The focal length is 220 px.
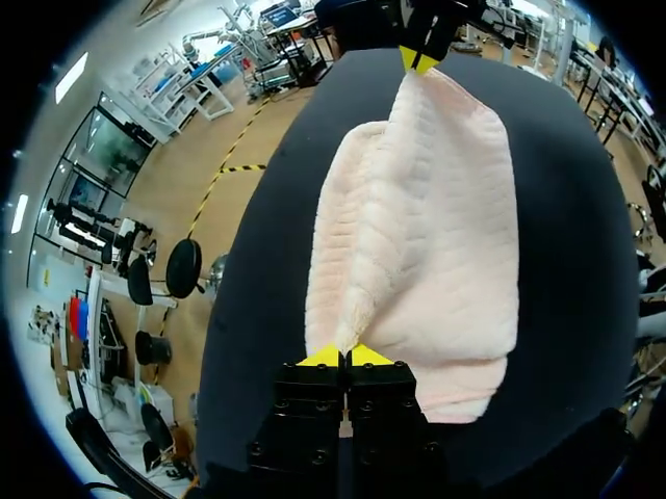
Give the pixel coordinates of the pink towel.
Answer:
(427, 239)

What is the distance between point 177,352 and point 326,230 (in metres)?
1.695

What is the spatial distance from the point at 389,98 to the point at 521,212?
10.94 inches

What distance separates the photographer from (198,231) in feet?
4.793

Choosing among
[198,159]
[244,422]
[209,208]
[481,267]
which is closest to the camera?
[481,267]

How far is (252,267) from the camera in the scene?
26.3cm

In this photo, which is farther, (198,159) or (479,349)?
(198,159)

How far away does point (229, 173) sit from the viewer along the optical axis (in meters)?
1.548

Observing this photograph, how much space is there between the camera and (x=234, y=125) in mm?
1814

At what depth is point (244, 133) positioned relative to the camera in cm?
168.6

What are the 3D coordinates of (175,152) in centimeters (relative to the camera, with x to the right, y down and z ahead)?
(-237.5, -150.4, 220.3)

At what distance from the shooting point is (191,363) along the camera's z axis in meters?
1.110

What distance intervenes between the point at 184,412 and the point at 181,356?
0.471 meters

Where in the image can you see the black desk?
(567,207)

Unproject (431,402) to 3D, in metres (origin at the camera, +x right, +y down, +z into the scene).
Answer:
(0.070, 0.115, 0.136)

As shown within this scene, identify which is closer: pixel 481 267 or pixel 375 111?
pixel 481 267

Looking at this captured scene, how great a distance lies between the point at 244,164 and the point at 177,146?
79.78 inches

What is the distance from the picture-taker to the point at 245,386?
21.2 cm

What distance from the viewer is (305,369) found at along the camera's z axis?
80 millimetres
